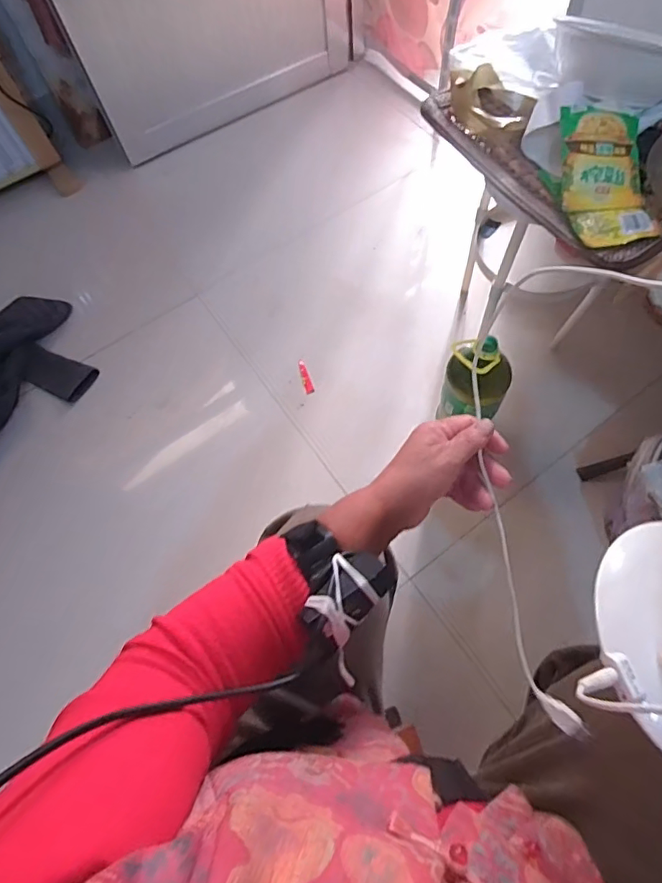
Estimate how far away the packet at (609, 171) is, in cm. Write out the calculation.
Edge pixels: (588, 109), (616, 247)
Actual size ≈ 18.2 cm
Size in the image = √((616 - 588)² + (247 - 109)²) = 141 px
Focal length ≈ 520 px
Distance from the camera = focal length · actual size / size in the image = 520 · 18.2 / 141 = 67.1 cm
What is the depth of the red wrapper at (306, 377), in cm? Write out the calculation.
Edge pixels: (300, 360), (310, 394)
Actual size ≈ 7.7 cm
Size in the image = √((310 - 300)² + (394 - 360)²) = 35 px
Distance from the camera = focal length · actual size / size in the image = 520 · 7.7 / 35 = 114.4 cm
